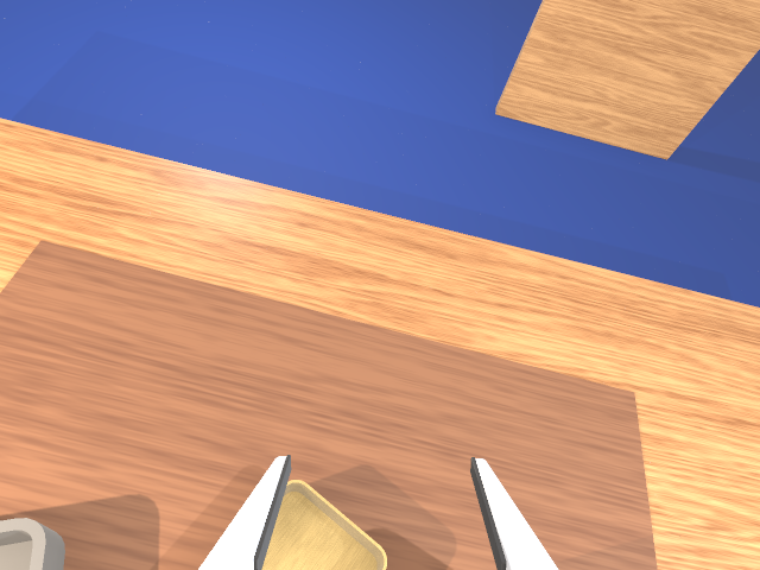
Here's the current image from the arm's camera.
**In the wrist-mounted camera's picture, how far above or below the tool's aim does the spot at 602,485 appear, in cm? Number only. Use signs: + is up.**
-22.0

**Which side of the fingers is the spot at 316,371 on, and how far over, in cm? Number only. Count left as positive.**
6.4

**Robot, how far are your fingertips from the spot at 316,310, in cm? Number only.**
40.5

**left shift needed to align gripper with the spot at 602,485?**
Nope.

